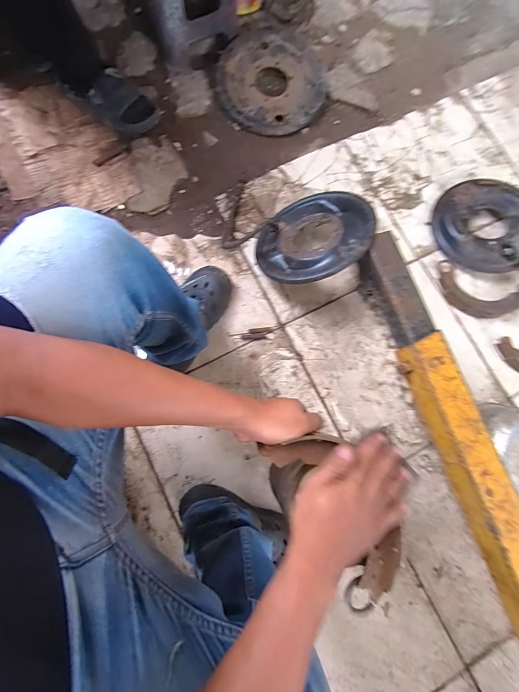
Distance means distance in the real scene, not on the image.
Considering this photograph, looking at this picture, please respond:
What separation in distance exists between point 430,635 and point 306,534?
60.9 centimetres

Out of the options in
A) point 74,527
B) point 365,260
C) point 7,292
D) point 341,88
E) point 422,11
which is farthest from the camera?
point 422,11

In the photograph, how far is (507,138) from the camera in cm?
87.1

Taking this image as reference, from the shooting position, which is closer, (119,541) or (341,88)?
(119,541)

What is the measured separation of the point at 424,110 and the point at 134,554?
122.2 centimetres

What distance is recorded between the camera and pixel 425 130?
0.873 meters

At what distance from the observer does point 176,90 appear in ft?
2.849

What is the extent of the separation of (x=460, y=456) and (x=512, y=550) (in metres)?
0.162

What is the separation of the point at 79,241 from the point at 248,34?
1.000 metres

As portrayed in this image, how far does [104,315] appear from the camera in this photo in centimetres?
30.3

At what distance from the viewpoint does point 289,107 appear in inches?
33.57

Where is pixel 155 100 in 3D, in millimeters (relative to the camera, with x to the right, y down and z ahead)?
(-285, -675, 854)

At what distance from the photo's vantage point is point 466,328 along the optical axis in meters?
0.766

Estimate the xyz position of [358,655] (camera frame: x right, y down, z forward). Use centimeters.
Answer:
(20.0, 62.5, 62.8)

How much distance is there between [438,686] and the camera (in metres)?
0.625

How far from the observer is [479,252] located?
77.1cm

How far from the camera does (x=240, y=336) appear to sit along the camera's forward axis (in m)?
0.747

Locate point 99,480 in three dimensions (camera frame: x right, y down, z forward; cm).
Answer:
(-17.9, 15.1, 34.9)

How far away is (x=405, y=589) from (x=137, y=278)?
80.5 centimetres

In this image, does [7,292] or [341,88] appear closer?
[7,292]

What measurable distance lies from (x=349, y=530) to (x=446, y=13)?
1.461 meters

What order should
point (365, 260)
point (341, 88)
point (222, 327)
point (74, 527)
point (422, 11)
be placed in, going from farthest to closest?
point (422, 11)
point (341, 88)
point (222, 327)
point (365, 260)
point (74, 527)

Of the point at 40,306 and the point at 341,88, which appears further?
the point at 341,88
